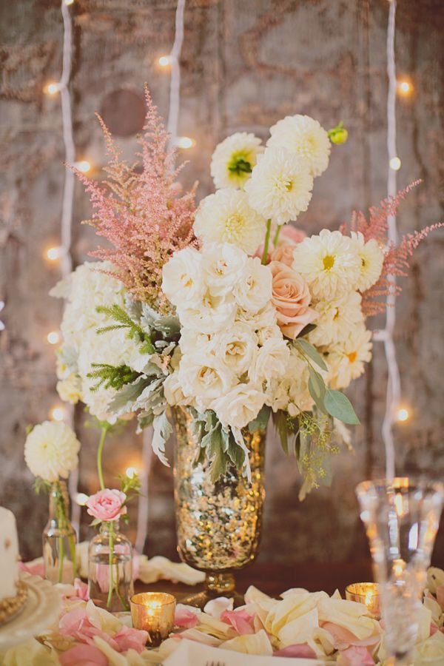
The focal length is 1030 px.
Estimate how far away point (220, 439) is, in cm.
123.7
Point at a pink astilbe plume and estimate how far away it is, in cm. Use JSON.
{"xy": [141, 210], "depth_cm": 126.1}
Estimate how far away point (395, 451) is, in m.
1.65
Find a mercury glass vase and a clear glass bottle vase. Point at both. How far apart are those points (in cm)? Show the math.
Mercury glass vase: at (217, 511), depth ≈ 129.4 cm
Clear glass bottle vase: at (59, 538), depth ≈ 140.1 cm
Difference across the image ≈ 22.1 cm
Depth difference = 140.1 - 129.4 = 10.7 cm
Distance = sqrt(difference across the image^2 + depth difference^2) = sqrt(22.1^2 + 10.7^2) = 24.6 cm
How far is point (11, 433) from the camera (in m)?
1.66
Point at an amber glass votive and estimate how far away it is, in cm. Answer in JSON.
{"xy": [153, 615], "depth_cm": 118.0}
